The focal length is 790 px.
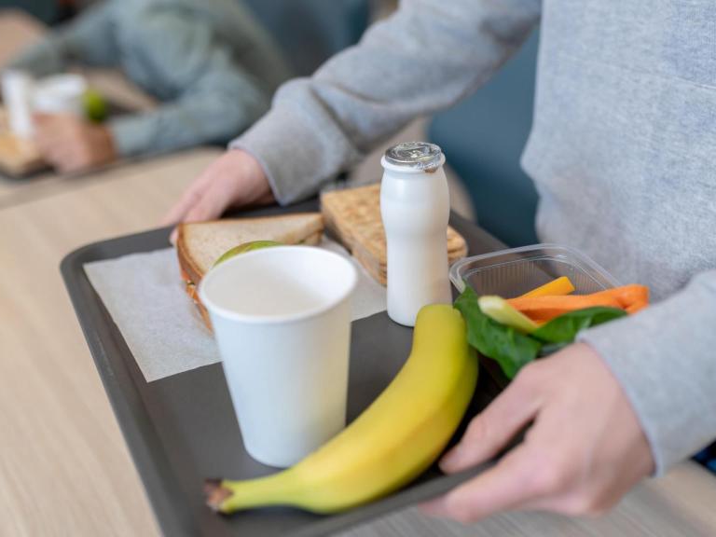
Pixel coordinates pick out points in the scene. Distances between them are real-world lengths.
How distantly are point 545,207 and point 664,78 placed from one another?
273 millimetres

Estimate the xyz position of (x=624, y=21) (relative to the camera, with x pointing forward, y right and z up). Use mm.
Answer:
(849, 291, 270)

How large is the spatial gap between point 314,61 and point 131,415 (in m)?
1.64

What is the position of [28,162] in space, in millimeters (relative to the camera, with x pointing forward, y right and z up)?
(1524, -619, 199)

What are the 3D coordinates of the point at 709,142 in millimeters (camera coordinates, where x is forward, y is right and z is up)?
(781, 355, 128)

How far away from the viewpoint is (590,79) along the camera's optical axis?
2.99 ft

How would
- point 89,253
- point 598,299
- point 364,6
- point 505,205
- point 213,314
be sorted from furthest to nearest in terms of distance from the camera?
point 364,6 → point 505,205 → point 89,253 → point 598,299 → point 213,314

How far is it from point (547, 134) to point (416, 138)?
5.65 feet

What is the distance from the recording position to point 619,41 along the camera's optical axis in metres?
0.86

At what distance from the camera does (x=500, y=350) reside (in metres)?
0.61

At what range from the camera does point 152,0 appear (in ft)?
7.09

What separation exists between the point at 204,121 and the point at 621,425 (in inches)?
54.5

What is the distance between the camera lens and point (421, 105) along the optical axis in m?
1.07

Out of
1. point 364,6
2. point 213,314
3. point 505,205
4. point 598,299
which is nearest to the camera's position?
point 213,314

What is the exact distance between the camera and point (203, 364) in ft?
2.36

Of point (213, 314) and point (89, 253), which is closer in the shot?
point (213, 314)

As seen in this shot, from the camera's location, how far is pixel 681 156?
81cm

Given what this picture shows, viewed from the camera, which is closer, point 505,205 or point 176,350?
point 176,350

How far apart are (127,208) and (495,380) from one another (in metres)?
0.86

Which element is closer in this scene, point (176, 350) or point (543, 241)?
point (176, 350)

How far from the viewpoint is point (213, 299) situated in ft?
1.81

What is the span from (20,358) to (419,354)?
571mm

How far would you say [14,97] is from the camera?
1676 millimetres
